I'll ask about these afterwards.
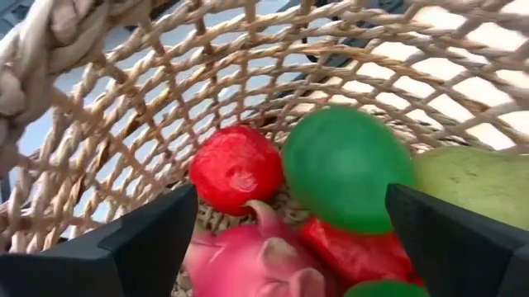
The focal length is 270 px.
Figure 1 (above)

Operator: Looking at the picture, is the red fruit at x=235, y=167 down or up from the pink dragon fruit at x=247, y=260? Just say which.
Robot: Up.
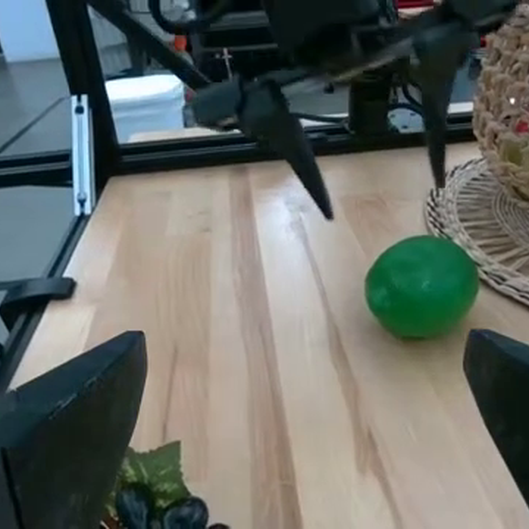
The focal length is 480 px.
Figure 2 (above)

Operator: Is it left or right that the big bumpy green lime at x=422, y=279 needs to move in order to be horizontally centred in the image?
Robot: Left.
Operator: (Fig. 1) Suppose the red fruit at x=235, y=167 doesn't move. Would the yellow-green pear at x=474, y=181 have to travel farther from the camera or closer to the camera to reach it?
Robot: Farther.
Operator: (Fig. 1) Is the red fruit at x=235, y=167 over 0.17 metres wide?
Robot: No.
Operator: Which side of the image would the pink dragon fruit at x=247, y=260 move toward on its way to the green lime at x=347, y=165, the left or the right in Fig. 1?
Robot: Right.
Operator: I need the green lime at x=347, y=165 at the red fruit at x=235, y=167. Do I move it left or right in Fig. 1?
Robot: Left.
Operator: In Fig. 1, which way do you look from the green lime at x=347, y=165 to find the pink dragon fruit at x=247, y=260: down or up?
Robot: Down.
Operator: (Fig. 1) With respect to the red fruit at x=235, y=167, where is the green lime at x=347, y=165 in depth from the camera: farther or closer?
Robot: Closer.
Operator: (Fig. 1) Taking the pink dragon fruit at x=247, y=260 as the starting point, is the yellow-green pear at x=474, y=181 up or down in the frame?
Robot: Up.
